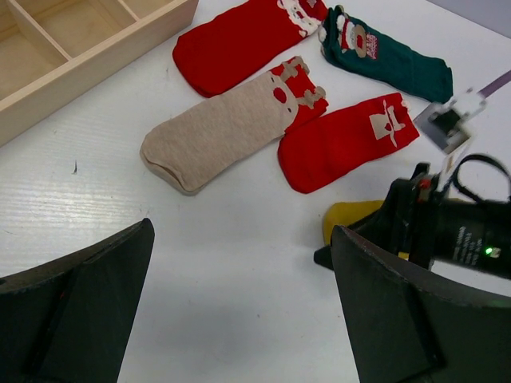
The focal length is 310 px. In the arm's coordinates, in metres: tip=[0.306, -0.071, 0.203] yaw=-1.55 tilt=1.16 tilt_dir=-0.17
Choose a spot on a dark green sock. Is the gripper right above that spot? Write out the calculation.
Dark green sock: at (359, 49)
Where the gripper would land: (173, 250)
Error right in the picture ~ 0.243 m
Error up in the picture ~ 0.301 m
Picture right, in the arm's axes = (cos(yaw), sin(yaw)) = (cos(-1.55), sin(-1.55)) = (0.021, -1.000)
Picture up, in the arm's axes = (-sin(yaw), cos(yaw)) = (1.000, 0.021)
Move = error right * picture right + error up * picture up = 0.243 * (0.021, -1.000) + 0.301 * (1.000, 0.021) = (0.306, -0.237) m
New position = tip + move = (0.306, -0.071) + (0.306, -0.237) = (0.612, -0.308) m
Distance to move = sqrt(0.306**2 + (-0.237)**2) = 0.387 m
Lined up (within 0.02 m)? 0.387 >= 0.02, so no
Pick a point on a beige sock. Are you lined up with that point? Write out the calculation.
Beige sock: at (188, 149)
Where the gripper would land: (173, 250)
Error right in the picture ~ 0.005 m
Error up in the picture ~ 0.105 m
Picture right, in the arm's axes = (cos(yaw), sin(yaw)) = (cos(-1.55), sin(-1.55)) = (0.021, -1.000)
Picture up, in the arm's axes = (-sin(yaw), cos(yaw)) = (1.000, 0.021)
Move = error right * picture right + error up * picture up = 0.005 * (0.021, -1.000) + 0.105 * (1.000, 0.021) = (0.105, -0.003) m
New position = tip + move = (0.306, -0.071) + (0.105, -0.003) = (0.411, -0.074) m
Distance to move = sqrt(0.105**2 + (-0.003)**2) = 0.105 m
Lined up (within 0.02 m)? 0.105 >= 0.02, so no
